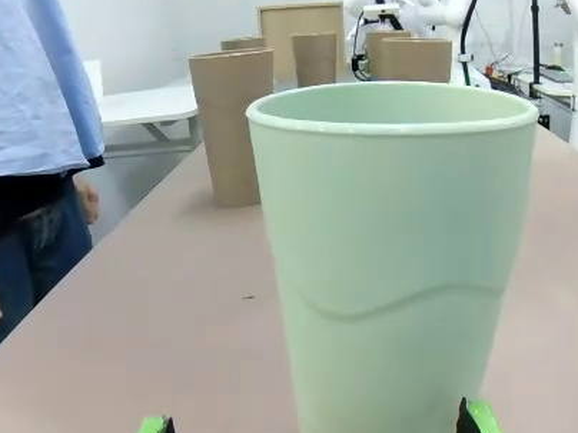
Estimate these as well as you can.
Operator: Is the green cup located at (392,302) nearer to the camera than the spot at pixel (505,27), or the other way round? Format: JSON
Robot: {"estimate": "green cup located at (392,302)"}
Operator: How far is the spot at pixel (85,316) from me, looking through this camera, in centimeters? Round it. Format: JSON
Robot: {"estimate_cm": 35}
Operator: Say the depth of the spot at pixel (120,342). Measure in centimeters. Round it. Format: JSON
Robot: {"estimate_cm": 32}
Operator: Which one is farther, camera-wise: the spot at pixel (83,296) or the spot at pixel (531,379)? Format: JSON
Robot: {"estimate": "spot at pixel (83,296)"}
Operator: How far into the scene is the spot at pixel (221,242), counting from the camera, in centimeters? Round it. Format: JSON
Robot: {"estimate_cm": 46}
